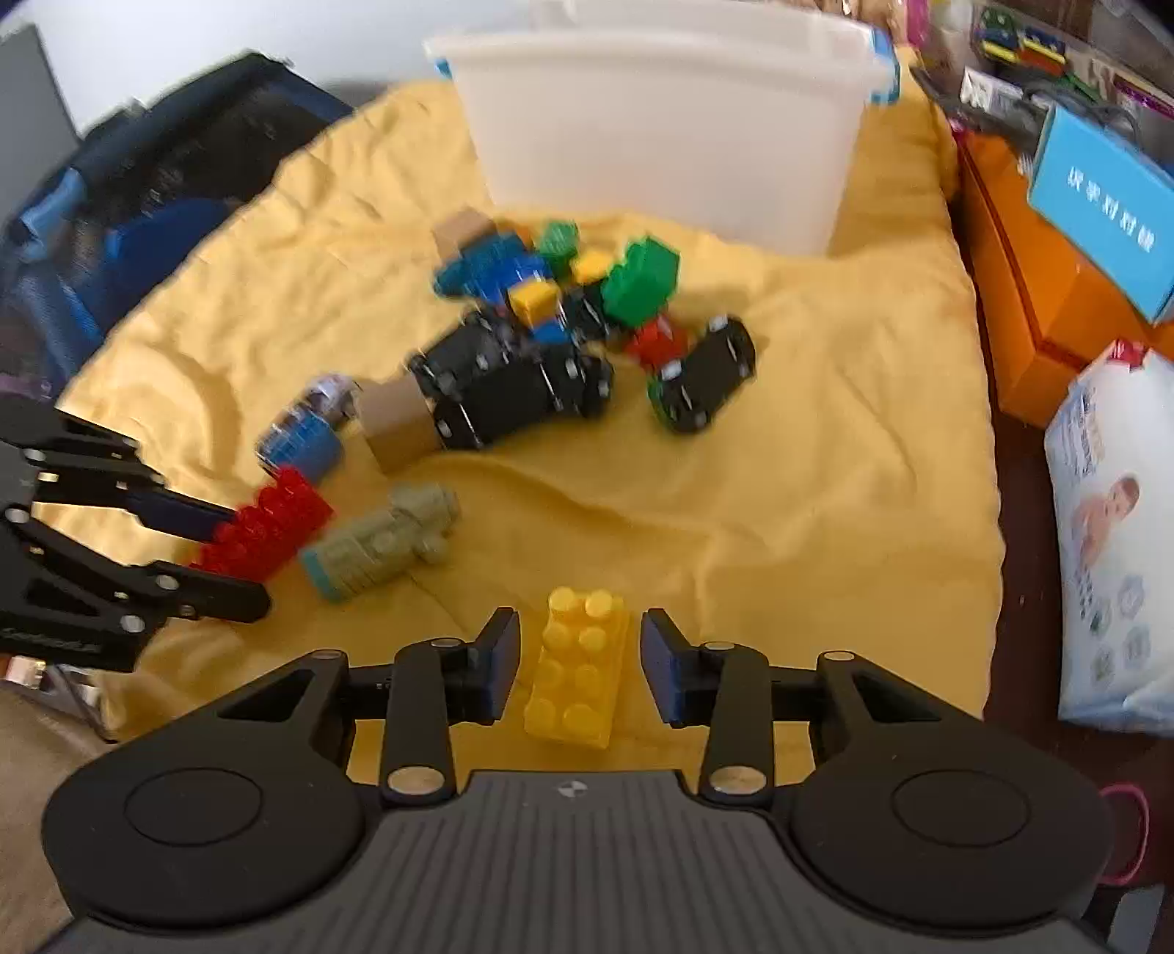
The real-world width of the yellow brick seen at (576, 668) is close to 2.6 centimeters.
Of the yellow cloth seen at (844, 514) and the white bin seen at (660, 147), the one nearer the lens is the yellow cloth.
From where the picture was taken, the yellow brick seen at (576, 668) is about 15.8 centimeters away.
